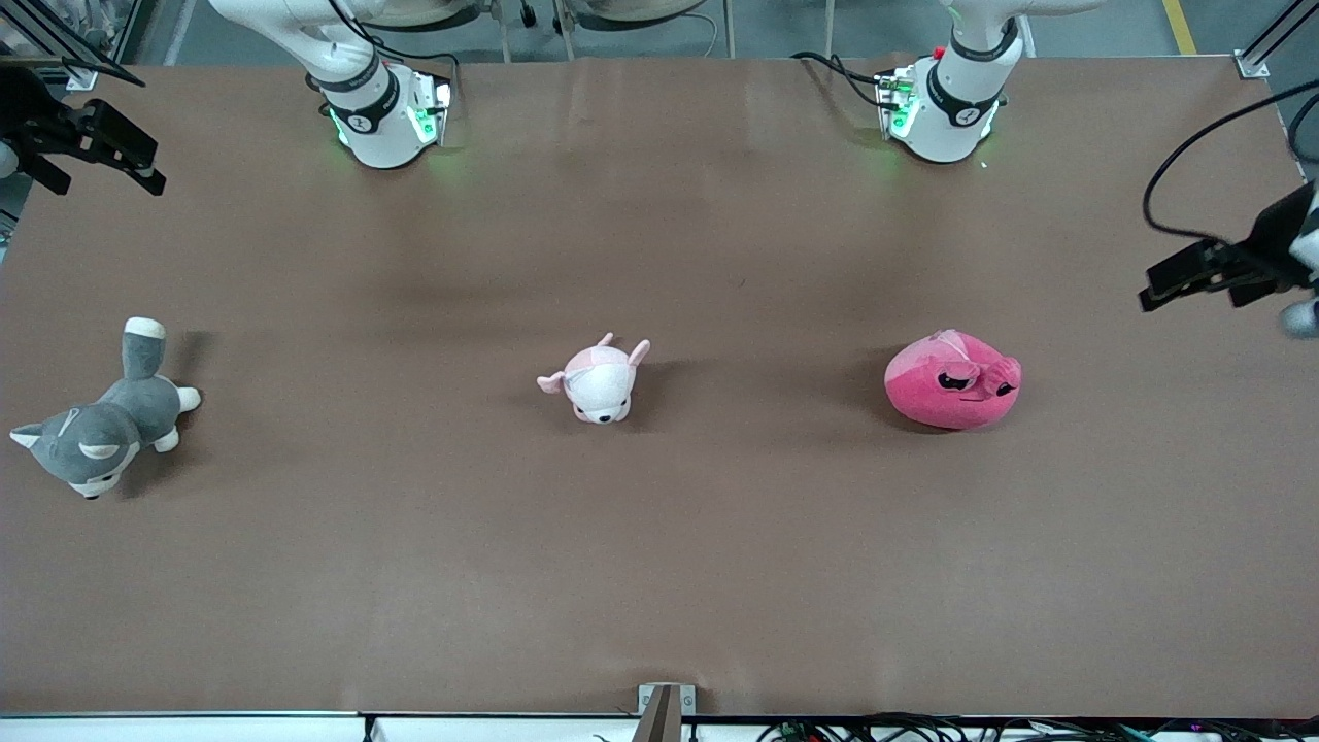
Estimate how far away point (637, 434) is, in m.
1.102
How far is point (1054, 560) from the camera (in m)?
1.021
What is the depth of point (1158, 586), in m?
1.002
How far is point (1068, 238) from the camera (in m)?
1.215
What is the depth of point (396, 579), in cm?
102.8
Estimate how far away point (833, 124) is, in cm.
131.2
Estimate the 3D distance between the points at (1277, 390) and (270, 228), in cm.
175.0
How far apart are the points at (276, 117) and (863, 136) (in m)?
1.149
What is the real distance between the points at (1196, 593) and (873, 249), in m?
0.710
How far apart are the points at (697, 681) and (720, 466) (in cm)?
31.4
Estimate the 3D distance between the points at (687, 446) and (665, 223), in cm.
41.9
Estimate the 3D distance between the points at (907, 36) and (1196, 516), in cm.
199.6
